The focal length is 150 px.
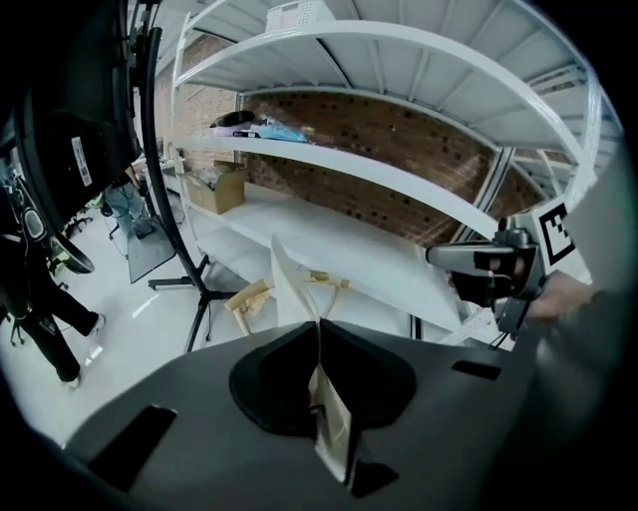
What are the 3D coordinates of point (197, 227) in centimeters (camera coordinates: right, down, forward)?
(-149.0, -30.6, 157.3)

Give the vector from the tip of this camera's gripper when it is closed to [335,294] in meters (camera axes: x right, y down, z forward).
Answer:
(0.058, 0.107, 0.429)

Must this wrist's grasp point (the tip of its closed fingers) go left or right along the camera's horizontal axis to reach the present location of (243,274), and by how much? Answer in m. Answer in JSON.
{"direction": "left", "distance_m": 0.539}

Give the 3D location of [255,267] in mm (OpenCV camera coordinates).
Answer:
(-466, 124, 1084)

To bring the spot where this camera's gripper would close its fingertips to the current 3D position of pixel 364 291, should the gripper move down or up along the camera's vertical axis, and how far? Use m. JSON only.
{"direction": "down", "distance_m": 0.119}

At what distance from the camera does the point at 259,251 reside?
121.9 centimetres

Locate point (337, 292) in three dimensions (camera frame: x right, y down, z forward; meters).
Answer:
(0.072, 0.150, 0.530)

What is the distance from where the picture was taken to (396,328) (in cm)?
89.6

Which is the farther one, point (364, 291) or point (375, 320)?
point (375, 320)

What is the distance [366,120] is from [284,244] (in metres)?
0.912

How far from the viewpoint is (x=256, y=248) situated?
48.73 inches

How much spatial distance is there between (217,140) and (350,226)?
866mm

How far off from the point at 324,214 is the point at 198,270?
1.067 meters

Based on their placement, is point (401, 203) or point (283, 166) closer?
point (401, 203)

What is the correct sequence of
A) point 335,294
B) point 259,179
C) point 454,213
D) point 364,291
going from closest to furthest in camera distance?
point 454,213 < point 335,294 < point 364,291 < point 259,179

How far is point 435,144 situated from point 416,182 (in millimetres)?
719

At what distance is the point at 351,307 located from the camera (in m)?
0.979

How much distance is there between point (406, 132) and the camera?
68.6cm

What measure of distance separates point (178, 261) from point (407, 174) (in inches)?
70.42

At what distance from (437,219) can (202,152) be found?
8.067 feet

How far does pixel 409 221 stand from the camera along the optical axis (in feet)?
3.179

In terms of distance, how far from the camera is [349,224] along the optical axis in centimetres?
98.8

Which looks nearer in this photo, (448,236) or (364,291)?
(364,291)

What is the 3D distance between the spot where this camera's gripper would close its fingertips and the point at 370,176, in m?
0.400

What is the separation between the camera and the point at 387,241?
36.13 inches

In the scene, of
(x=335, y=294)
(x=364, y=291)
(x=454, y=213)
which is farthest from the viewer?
(x=364, y=291)

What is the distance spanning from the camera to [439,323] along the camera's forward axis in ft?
1.700
